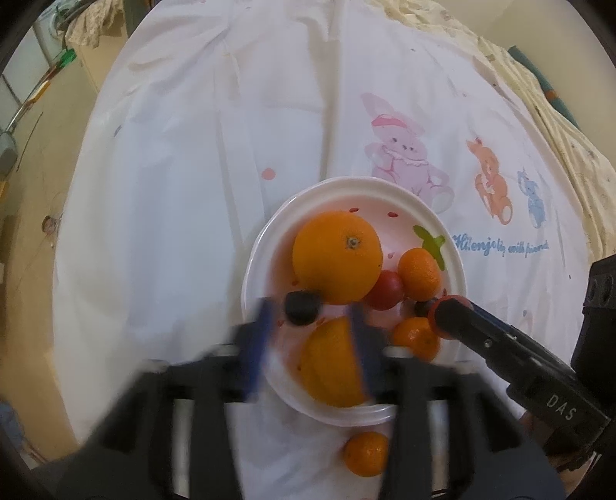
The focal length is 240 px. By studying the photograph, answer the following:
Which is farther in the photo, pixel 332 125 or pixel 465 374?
pixel 332 125

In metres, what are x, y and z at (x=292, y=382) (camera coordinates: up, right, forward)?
(-0.090, -0.012, 0.139)

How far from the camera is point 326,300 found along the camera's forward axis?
0.149m

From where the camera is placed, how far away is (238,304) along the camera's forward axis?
0.149 m

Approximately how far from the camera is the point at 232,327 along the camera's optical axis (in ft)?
0.470

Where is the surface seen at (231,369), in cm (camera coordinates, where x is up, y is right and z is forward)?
(-4.2, -2.7, 7.0)

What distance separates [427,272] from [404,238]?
0.151 feet

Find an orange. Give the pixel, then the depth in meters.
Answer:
(332,369), 0.123 meters

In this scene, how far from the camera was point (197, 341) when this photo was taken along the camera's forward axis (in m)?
0.134

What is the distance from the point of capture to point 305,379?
134 millimetres

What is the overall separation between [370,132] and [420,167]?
0.068 metres

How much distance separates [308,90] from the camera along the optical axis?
8.30 inches

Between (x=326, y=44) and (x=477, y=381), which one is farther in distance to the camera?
(x=326, y=44)

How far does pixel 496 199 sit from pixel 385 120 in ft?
0.654

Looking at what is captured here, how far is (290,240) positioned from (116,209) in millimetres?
127

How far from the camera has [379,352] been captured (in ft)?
0.277

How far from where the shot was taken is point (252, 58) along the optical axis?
0.204 m

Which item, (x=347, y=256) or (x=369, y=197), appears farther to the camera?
(x=369, y=197)
